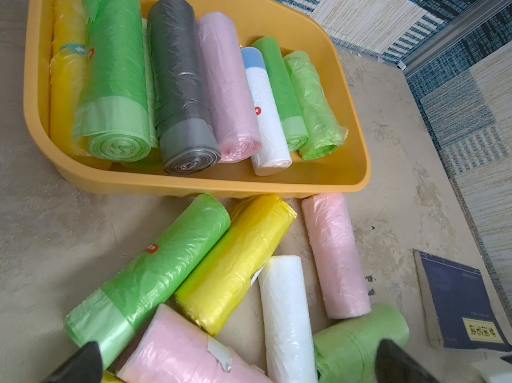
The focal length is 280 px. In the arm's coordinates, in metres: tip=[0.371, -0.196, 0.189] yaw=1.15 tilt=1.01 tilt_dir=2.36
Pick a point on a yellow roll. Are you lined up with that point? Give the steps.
Yellow roll: pixel (210, 295)
Spot straight below the gripper: (154, 343)
Offset right in the picture: about 0.041 m
Offset up in the picture: about 0.033 m
Picture right, in the arm's axes = (cos(yaw), sin(yaw)) = (cos(1.15), sin(1.15)) = (0.408, 0.913)
Picture up, in the arm's axes = (-sin(yaw), cos(yaw)) = (-0.913, 0.408)
Move = offset right * picture right + offset up * picture up = 0.041 * (0.408, 0.913) + 0.033 * (-0.913, 0.408) = (-0.013, 0.051) m
Target = tip + move = (0.371, -0.196) + (-0.013, 0.051) = (0.358, -0.145) m
Distance to move = sqrt((-0.013)^2 + 0.051^2) = 0.053 m
Lined up (within 0.02 m)? 0.053 >= 0.02, so no
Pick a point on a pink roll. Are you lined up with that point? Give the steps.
Pink roll: pixel (180, 365)
Spot straight below the gripper: (154, 343)
Offset right in the picture: about 0.019 m
Offset up in the picture: about -0.012 m
Picture right, in the arm's axes = (cos(yaw), sin(yaw)) = (cos(1.15), sin(1.15)) = (0.408, 0.913)
Picture up, in the arm's axes = (-sin(yaw), cos(yaw)) = (-0.913, 0.408)
Move = offset right * picture right + offset up * picture up = 0.019 * (0.408, 0.913) + (-0.012) * (-0.913, 0.408) = (0.019, 0.012) m
Target = tip + move = (0.371, -0.196) + (0.019, 0.012) = (0.390, -0.184) m
Distance to move = sqrt(0.019^2 + 0.012^2) = 0.022 m
Lined up (within 0.02 m)? 0.022 >= 0.02, so no
